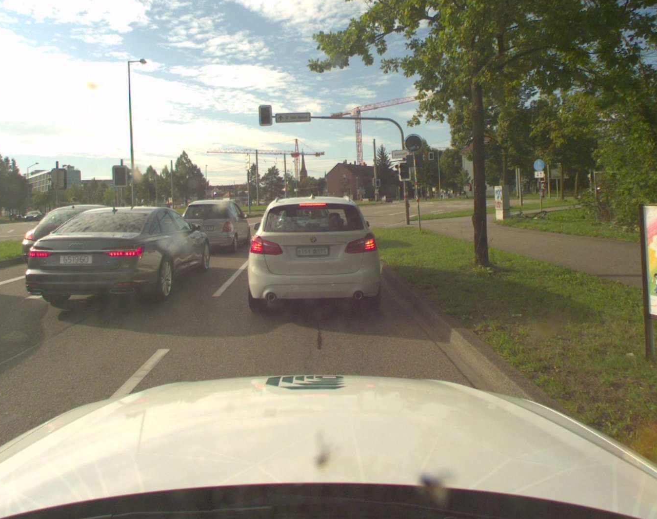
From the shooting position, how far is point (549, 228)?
1557 centimetres

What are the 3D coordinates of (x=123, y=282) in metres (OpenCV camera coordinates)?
(-2.82, 0.29, 6.40)

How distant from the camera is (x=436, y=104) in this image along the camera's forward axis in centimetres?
929

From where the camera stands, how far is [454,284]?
23.6ft

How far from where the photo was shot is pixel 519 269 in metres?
8.36

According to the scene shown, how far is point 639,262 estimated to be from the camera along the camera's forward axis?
3.92 m

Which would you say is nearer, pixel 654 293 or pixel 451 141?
pixel 654 293

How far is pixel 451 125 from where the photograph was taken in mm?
33096

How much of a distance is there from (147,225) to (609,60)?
7.19m

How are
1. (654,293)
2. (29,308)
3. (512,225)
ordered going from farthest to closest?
(512,225)
(29,308)
(654,293)

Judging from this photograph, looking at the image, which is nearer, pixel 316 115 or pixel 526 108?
pixel 316 115

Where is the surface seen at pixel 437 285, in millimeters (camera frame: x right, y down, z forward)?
(1564, 340, 7125)

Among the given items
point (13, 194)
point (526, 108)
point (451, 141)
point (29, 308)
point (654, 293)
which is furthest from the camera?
point (13, 194)

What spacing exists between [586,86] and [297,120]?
1608 cm

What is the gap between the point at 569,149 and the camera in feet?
124

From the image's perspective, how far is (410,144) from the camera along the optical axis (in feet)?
55.9

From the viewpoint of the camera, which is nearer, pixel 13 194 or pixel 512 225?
pixel 512 225

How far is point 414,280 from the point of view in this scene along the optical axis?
781cm

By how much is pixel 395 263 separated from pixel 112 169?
15788 mm

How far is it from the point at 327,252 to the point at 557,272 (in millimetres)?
3992

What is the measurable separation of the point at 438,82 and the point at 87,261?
7.11 m

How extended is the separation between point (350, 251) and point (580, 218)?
1781cm

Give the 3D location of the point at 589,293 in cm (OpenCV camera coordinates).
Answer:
(331, 38, 636)
